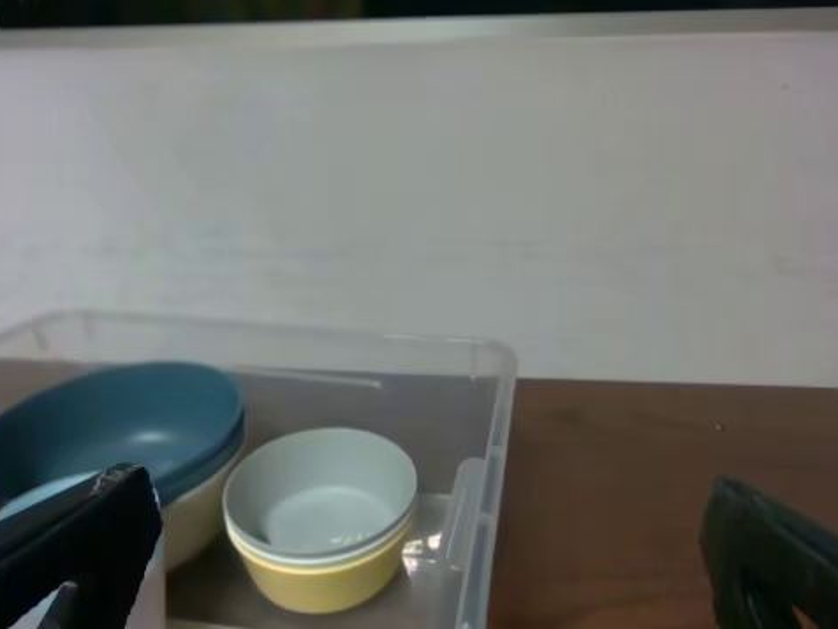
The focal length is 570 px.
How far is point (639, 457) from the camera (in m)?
0.493
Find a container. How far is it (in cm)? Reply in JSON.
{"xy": [416, 390], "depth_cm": 41.1}
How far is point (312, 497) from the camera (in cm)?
40.9
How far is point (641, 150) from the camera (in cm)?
52.1
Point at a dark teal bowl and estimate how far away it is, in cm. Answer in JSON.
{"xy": [150, 414], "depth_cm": 42.6}
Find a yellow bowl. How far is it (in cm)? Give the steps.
Location: (310, 591)
Endpoints: (249, 571), (398, 564)
Apparent size = √((398 - 249)² + (571 - 564)²) = 149 px
Real size ≈ 8.6 cm
Depth = focal length × real size / apparent size = 570 × 8.6 / 149 = 32.9 cm
